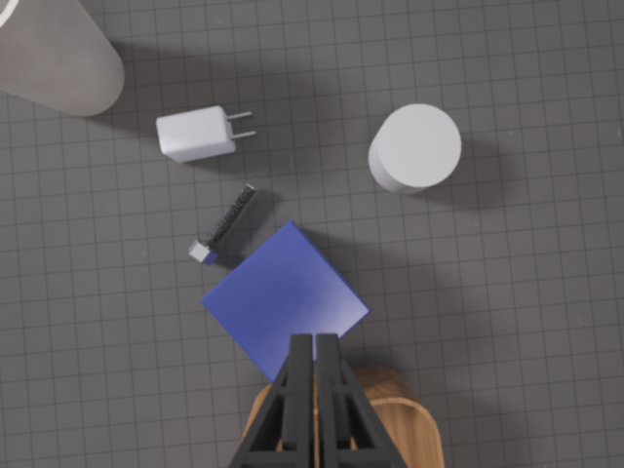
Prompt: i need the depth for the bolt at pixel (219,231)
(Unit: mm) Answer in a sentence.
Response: The z-distance from the camera to the bolt at pixel (219,231) is 219 mm.

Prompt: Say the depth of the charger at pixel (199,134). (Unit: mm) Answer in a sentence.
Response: The distance between the lens and the charger at pixel (199,134) is 205 mm.

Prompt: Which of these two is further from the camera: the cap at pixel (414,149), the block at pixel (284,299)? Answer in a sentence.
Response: For the cap at pixel (414,149) versus the block at pixel (284,299), the deeper object is the cap.

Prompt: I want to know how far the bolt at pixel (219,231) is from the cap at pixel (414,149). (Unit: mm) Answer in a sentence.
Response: In the real scene, the bolt at pixel (219,231) and the cap at pixel (414,149) are separated by 131 mm, point to point.

